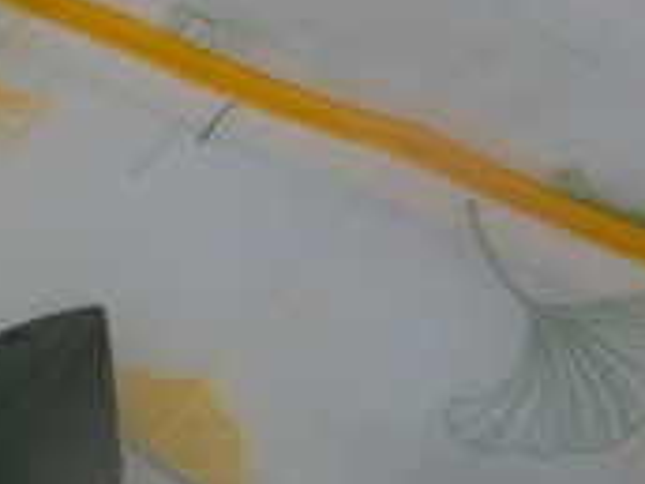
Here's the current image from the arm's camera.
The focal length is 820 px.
Input: Estimate the camera's range to the zipper at 361,121. (Unit: centimetres)
Output: The camera depth at the zipper at 361,121 is 20.2cm.
Input: Which would the camera see as farther away: the spot at 406,31 or the spot at 579,114?
Output: Measured from the camera, the farther of the spot at 406,31 and the spot at 579,114 is the spot at 406,31.
Input: Does the camera see the spot at 384,422 at a greater distance than the spot at 406,73? Answer yes or no.
Output: no
Input: Report the depth value at the spot at 534,61. (Unit: centimetres)
Output: The spot at 534,61 is at a depth of 20.2cm.
Input: How far does the spot at 290,204 lie from the point of view of this shot, in centimetres?
Output: The spot at 290,204 has a depth from the camera of 19.0cm.
Input: depth from camera for the spot at 95,136
(Unit: centimetres)
Output: From the lens, the spot at 95,136 is about 22.0cm away.
Input: How far off is the spot at 290,204 from the zipper at 361,121, in centimetres?
Output: Taking depth into account, the zipper at 361,121 and the spot at 290,204 are 2.9cm apart.
